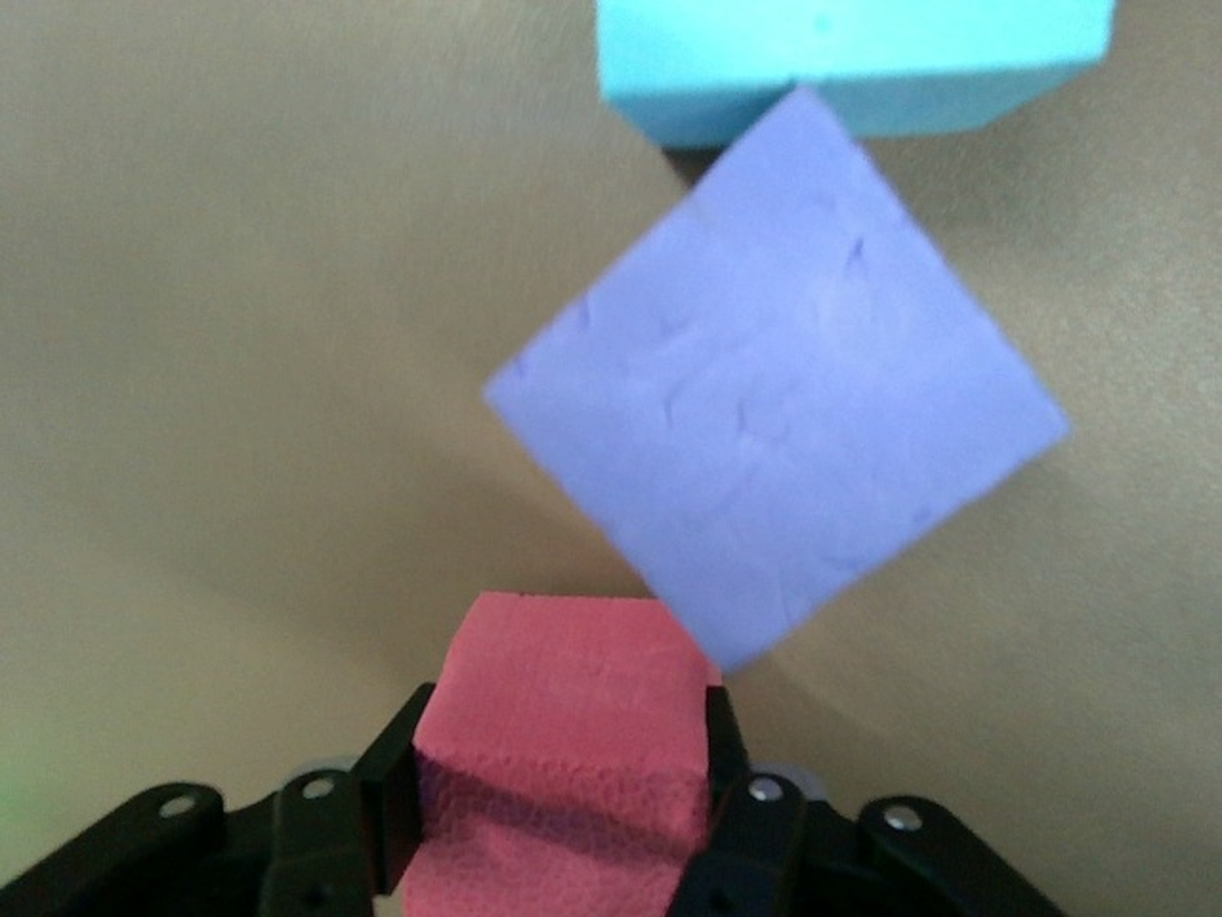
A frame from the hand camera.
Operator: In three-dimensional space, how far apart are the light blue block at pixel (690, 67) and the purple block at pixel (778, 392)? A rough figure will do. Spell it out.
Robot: two inches
